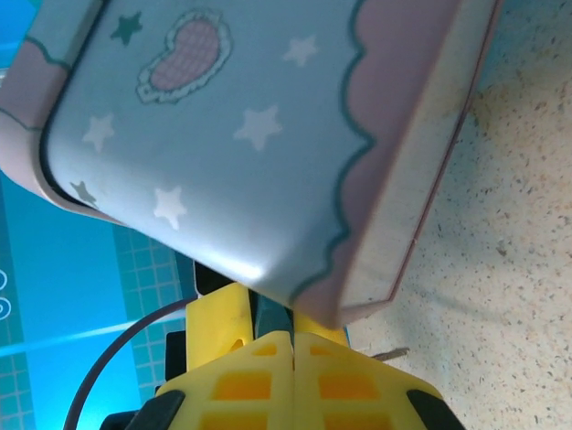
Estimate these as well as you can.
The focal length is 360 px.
What is the true 3D distance from the surface at (298, 316) to the surface at (467, 278)?
0.166 m
How far is the surface at (486, 158) from me, looking through this camera?
0.195 m
What distance separates the surface at (298, 316) from the camera?
0.115 m
Estimate the camera's range to the surface at (97, 193).
0.063 m
the surface at (58, 416) further than 0.3 m from cam
Answer yes or no.
yes
Find which of the surface at (33, 251) and the surface at (463, 302) lies farther from the camera.
the surface at (33, 251)
is the camera less than 0.16 m away from the surface at (467, 278)
Answer yes or no.
no
